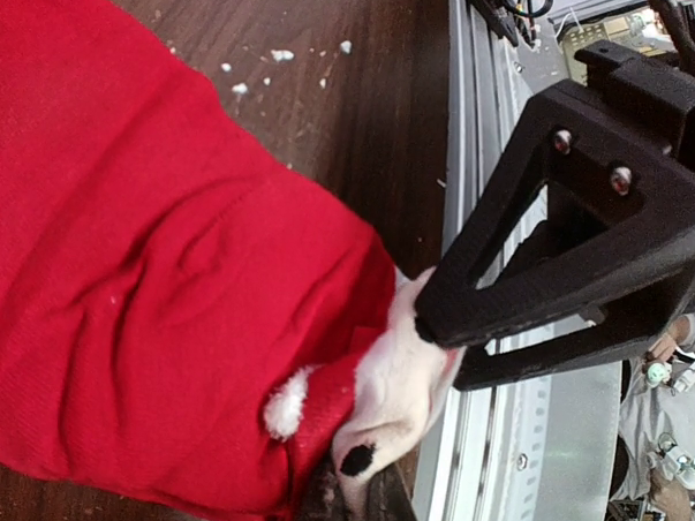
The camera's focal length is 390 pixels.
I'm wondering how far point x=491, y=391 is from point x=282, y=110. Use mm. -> 151 millimeters
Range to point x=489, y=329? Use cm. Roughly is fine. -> 8 centimeters
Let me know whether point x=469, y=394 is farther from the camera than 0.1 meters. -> yep
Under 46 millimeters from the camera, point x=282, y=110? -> nope
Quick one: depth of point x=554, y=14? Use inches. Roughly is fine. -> 19 inches
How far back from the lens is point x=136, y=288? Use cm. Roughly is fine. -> 7 centimeters
